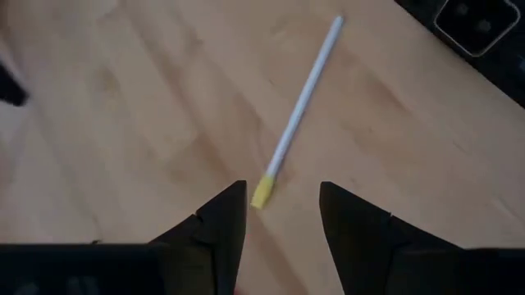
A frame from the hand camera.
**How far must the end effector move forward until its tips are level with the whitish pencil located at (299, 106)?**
about 12.3 cm

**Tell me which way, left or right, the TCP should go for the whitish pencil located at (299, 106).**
right

